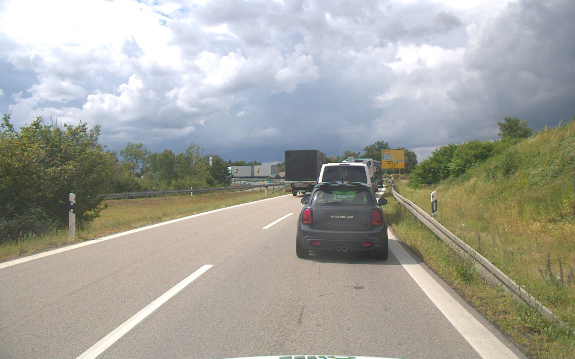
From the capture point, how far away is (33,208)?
17827 millimetres

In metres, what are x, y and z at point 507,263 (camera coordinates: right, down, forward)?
(3.52, 1.35, 7.89)

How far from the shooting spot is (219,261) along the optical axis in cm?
879

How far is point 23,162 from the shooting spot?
1771cm

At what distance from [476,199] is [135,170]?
2444 inches

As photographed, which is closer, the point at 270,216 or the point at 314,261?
the point at 314,261

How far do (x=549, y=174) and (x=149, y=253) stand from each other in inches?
704

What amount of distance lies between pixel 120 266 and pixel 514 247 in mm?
8137

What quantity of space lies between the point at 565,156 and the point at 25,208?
2183cm

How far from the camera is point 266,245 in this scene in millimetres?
10730

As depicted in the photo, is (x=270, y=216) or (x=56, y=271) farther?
(x=270, y=216)

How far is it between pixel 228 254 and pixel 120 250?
2441 millimetres

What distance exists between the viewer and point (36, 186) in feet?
56.1

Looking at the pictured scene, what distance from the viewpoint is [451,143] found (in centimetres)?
5994

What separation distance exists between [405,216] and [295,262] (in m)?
6.92

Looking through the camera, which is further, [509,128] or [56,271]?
[509,128]

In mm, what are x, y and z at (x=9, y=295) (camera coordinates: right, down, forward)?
(-3691, 1479, 6314)

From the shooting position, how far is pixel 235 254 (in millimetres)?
9506

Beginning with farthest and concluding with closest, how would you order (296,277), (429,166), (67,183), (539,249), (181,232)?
(429,166) → (67,183) → (181,232) → (539,249) → (296,277)

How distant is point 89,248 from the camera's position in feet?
34.5

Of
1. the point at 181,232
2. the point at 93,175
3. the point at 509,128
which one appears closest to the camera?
the point at 181,232

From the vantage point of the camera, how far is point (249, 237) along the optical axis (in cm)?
1217

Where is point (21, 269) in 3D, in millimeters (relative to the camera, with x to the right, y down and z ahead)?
(-4537, 1487, 8109)
